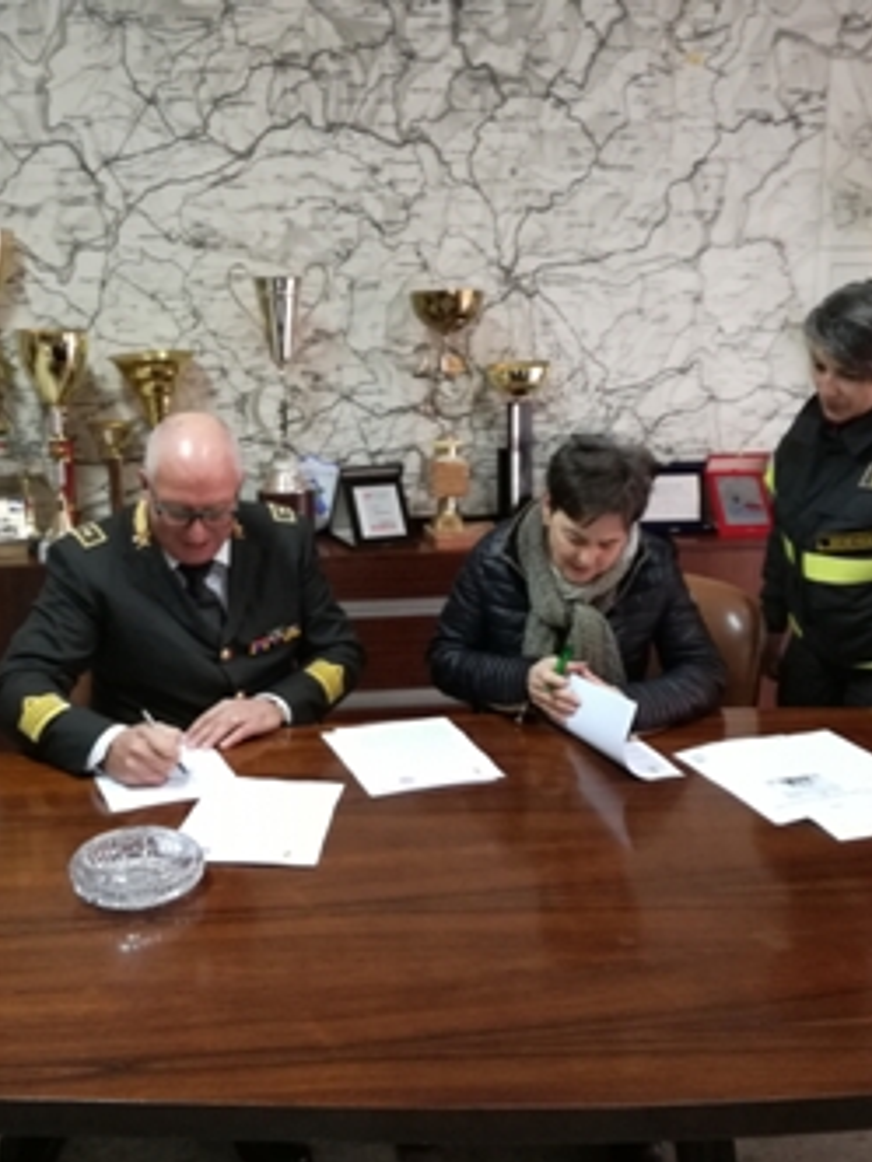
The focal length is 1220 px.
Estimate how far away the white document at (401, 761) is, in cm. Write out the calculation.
Endpoints: (322, 735), (503, 775)
Real size ≈ 30.7 cm
Size in pixels = √((503 − 322)² + (775 − 735)²) = 185 px
Distance = focal length × real size ÷ size in pixels = 1220 × 30.7 ÷ 185 = 202.5 cm
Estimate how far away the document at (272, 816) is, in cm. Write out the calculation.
Endpoints: (183, 822), (329, 829)
Real size ≈ 21.1 cm
Size in pixels = √((329 − 183)² + (829 − 822)²) = 146 px
Distance = focal length × real size ÷ size in pixels = 1220 × 21.1 ÷ 146 = 176.3 cm
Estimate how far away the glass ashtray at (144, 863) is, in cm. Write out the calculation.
Endpoints: (68, 879), (206, 860)
Real size ≈ 17.7 cm
Size in pixels = √((206 − 68)² + (879 − 860)²) = 139 px
Distance = focal length × real size ÷ size in pixels = 1220 × 17.7 ÷ 139 = 155.4 cm
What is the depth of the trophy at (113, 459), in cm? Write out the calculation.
Endpoints: (110, 418), (122, 505)
Real size ≈ 22.0 cm
Size in pixels = √((122 − 110)² + (505 − 418)²) = 88 px
Distance = focal length × real size ÷ size in pixels = 1220 × 22.0 ÷ 88 = 305.0 cm
